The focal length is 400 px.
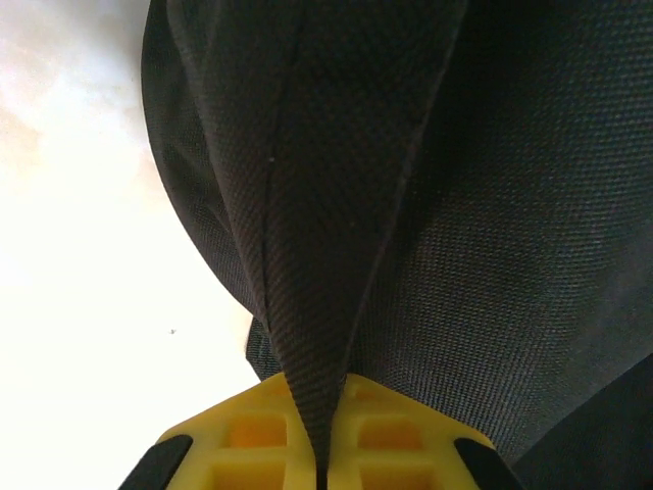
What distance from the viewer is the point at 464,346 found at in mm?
87

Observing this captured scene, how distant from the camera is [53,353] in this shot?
156mm

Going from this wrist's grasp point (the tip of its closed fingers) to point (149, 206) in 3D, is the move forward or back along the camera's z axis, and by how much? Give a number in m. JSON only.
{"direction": "forward", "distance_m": 0.054}

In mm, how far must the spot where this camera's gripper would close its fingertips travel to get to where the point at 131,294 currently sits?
102

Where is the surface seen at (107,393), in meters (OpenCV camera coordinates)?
(-0.093, 0.064, 0.174)

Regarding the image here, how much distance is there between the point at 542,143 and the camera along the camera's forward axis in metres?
0.07

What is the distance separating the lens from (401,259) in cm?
8.5

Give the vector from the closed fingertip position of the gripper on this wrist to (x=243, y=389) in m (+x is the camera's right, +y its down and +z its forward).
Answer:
(-0.041, 0.039, 0.115)

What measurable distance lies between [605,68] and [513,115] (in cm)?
1.4

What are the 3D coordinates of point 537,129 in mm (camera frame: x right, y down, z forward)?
(37, -20, 68)

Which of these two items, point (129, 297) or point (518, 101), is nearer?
point (518, 101)

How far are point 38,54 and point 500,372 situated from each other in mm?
151

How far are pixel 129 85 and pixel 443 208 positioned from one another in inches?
4.30

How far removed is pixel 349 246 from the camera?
0.181 feet

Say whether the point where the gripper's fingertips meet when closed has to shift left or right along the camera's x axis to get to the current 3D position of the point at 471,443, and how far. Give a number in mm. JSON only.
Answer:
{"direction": "right", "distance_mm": 23}

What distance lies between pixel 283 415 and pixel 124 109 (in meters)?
0.11

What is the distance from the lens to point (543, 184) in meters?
0.07

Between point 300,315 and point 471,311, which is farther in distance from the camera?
point 471,311

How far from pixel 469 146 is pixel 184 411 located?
0.18 m

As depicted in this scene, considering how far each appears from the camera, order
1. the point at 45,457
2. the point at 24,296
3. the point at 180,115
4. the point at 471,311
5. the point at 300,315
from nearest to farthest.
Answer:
the point at 300,315, the point at 471,311, the point at 180,115, the point at 24,296, the point at 45,457

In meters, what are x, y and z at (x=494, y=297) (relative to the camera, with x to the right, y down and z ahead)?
(0.036, 0.010, 0.081)

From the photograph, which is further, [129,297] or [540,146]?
[129,297]

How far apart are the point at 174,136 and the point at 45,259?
7.0 centimetres

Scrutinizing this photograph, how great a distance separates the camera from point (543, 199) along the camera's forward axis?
71mm

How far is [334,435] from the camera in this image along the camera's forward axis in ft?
0.21

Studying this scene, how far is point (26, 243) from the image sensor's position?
0.14 m

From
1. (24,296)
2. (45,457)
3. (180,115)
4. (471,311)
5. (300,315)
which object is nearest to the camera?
(300,315)
